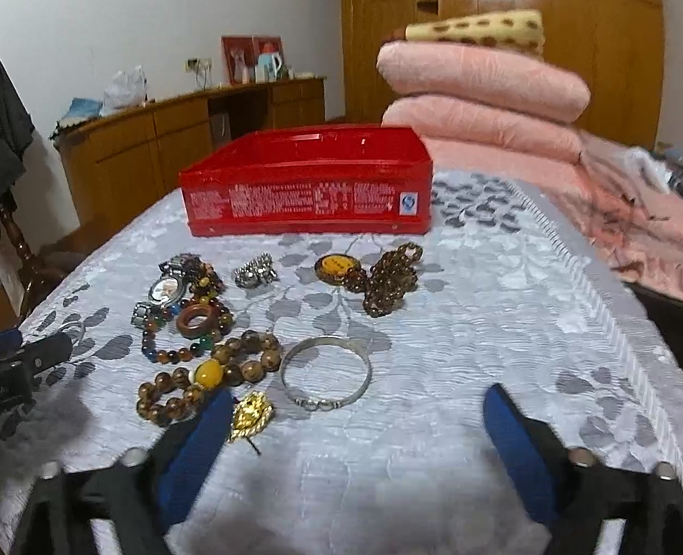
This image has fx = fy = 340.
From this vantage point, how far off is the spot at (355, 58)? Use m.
I'd say 3.432 m.
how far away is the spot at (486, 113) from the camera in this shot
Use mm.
It's roughly 829 mm from the lens.
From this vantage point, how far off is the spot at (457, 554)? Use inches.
I'd estimate 3.4 in.
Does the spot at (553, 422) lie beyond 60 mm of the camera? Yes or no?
Yes.
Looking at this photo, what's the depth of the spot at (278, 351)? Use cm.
Depth: 18.8 cm.
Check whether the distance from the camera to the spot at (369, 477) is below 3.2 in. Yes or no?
No.
